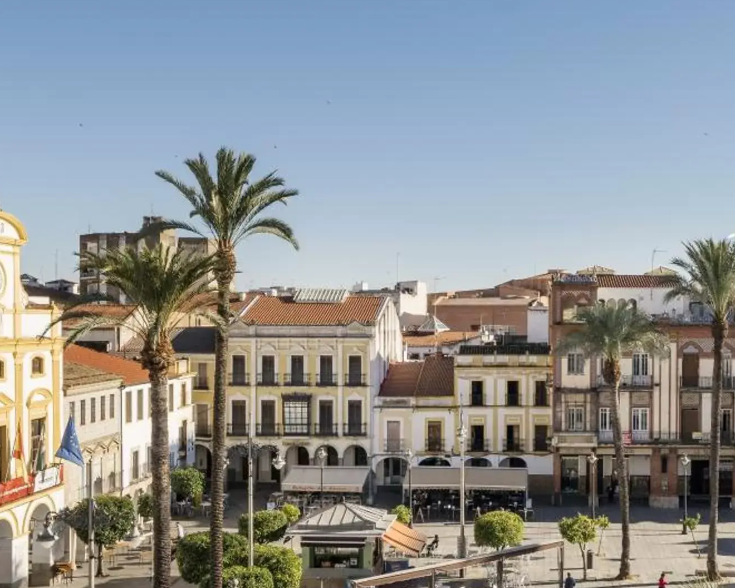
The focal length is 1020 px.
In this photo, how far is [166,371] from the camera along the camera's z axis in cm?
2580

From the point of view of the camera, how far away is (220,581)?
1025 inches

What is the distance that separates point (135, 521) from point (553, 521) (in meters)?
20.1

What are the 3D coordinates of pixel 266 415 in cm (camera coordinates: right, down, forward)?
(-577, 718, 6058)

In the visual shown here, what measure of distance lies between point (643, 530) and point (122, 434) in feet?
86.6

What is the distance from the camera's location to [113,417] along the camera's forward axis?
169ft

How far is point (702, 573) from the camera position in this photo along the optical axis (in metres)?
37.9

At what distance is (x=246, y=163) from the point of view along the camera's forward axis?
27558 millimetres

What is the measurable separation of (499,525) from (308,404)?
2563 cm

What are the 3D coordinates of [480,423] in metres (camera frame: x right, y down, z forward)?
(6.47, 7.44, 57.88)

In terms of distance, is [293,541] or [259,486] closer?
[293,541]

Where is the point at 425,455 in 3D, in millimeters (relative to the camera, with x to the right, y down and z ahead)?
(3300, 9303, 58284)

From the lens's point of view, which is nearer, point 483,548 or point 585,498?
point 483,548

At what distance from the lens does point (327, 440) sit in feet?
196

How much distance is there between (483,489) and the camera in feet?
175

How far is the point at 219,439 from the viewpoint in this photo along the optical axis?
95.2ft

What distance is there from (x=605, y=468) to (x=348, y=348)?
16.3 metres

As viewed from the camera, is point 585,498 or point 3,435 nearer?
point 3,435

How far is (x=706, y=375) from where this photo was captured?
181 feet

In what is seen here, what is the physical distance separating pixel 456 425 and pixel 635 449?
33.8ft

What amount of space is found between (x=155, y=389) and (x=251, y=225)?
542 centimetres
